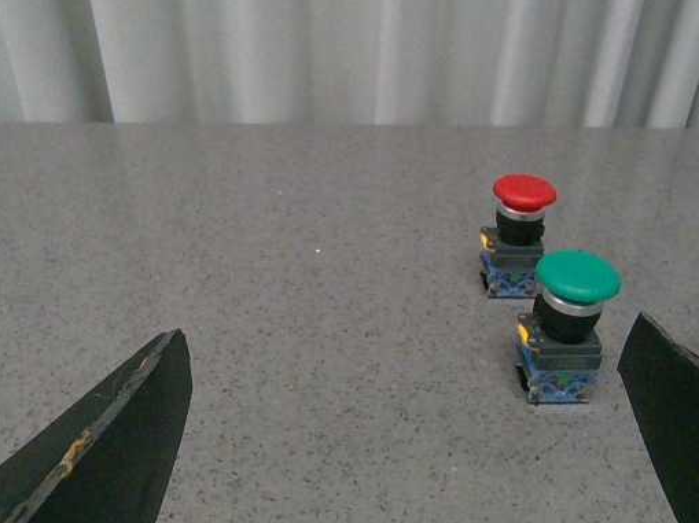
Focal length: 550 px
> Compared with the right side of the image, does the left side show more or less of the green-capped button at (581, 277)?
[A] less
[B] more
A
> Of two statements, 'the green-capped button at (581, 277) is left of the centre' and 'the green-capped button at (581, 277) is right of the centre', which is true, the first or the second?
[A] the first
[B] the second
B
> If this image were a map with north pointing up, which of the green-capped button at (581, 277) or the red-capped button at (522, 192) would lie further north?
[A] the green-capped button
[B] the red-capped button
B
